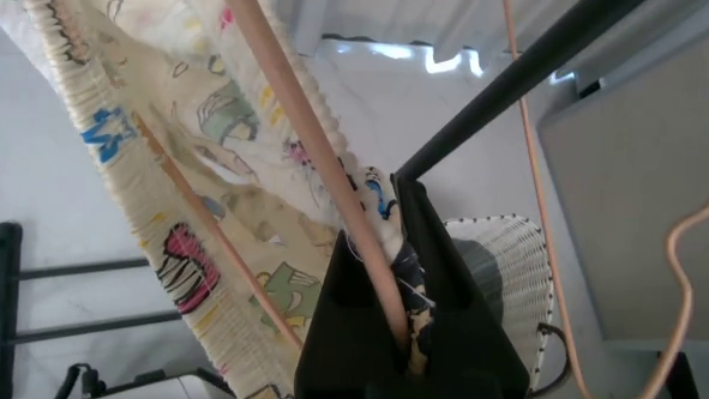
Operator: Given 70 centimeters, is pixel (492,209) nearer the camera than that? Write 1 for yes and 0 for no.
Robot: 0
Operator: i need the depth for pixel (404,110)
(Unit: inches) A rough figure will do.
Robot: Depth: 51 inches.
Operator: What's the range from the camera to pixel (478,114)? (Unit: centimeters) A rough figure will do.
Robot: Roughly 28 centimeters from the viewpoint.
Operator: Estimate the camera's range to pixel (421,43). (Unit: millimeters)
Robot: Close to 1336 millimeters.
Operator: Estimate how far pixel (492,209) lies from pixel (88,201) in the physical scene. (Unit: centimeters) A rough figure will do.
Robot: About 118 centimeters apart.
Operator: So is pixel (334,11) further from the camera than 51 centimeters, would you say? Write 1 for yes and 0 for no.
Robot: 1
